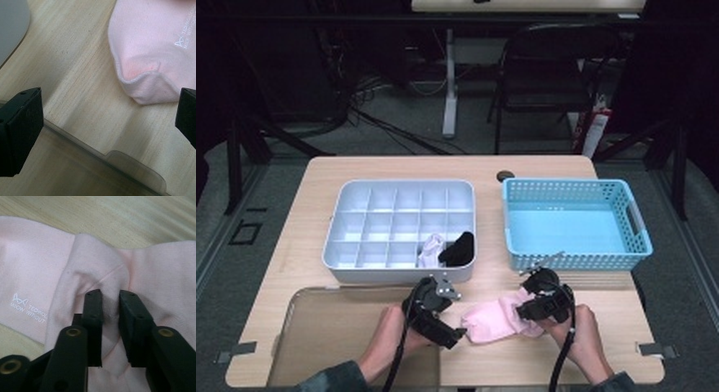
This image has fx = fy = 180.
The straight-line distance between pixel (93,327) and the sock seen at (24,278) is eight centimetres.
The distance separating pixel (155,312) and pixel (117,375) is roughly four centimetres.
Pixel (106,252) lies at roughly ten centimetres from the camera.
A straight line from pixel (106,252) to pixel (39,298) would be six centimetres long.
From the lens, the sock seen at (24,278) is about thirteen centimetres away.
